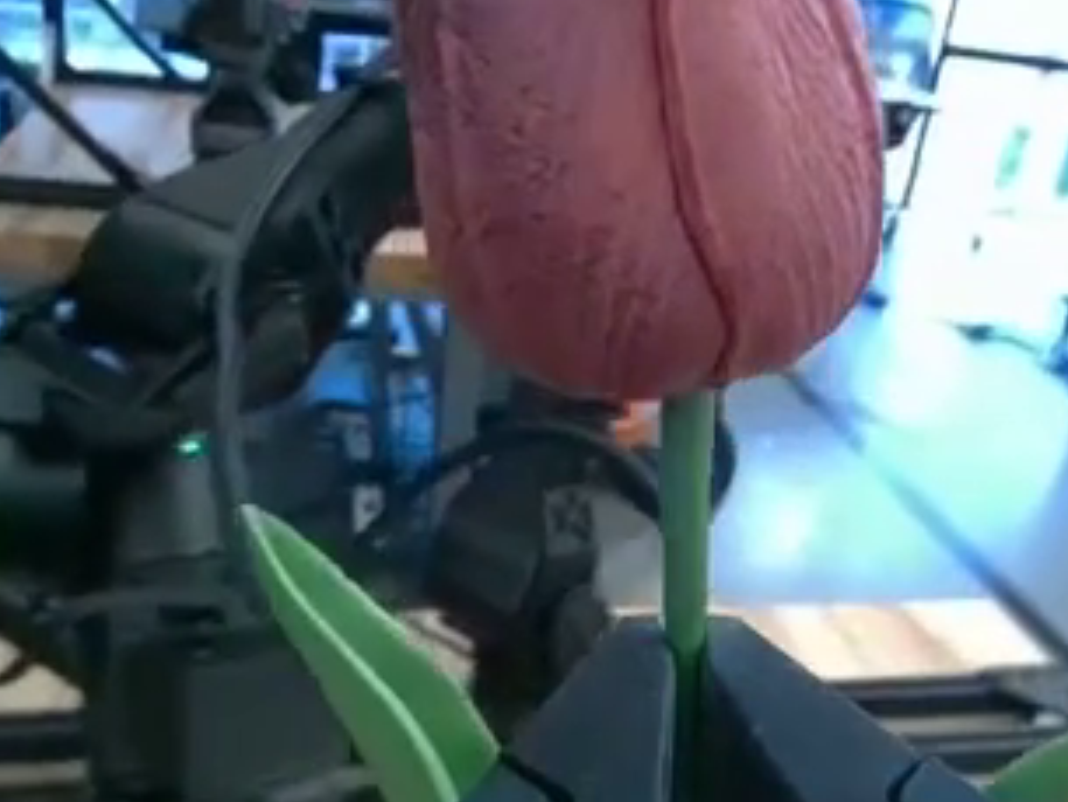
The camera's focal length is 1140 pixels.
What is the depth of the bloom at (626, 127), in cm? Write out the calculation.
Real size: about 3.7 cm
Edge pixels: (415, 134), (881, 119)
Size in pixels = sqrt((881 - 415)^2 + (134 - 119)^2) = 466 px
Depth = focal length * real size / size in pixels = 1140 * 3.7 / 466 = 9.1 cm
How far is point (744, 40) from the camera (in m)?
0.084
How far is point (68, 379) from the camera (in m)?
0.337
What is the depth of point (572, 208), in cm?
8.6
